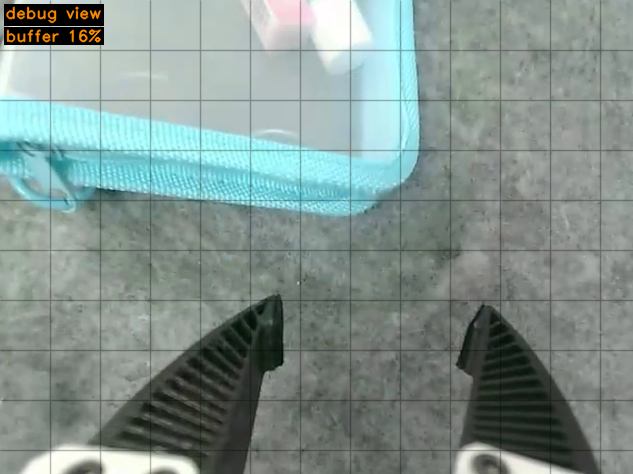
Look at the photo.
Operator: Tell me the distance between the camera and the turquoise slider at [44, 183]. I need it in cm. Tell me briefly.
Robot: That's 13.6cm.
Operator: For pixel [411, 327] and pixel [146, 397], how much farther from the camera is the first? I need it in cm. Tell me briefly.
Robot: About 6.8cm further away.
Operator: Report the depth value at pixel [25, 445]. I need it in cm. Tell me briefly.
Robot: That's 13.0cm.
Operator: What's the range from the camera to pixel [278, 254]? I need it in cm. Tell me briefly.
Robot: It's about 15.7cm away.
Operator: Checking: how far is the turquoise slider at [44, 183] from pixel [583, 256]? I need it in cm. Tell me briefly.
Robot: About 18.9cm apart.
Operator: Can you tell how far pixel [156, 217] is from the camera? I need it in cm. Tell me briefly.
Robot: Close to 15.3cm.
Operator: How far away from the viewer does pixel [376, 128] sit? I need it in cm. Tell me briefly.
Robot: 16.8cm or so.
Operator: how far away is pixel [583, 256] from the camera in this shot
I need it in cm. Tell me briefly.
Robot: I'd estimate 17.9cm.
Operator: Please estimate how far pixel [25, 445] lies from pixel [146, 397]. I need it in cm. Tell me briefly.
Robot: roughly 6.9cm
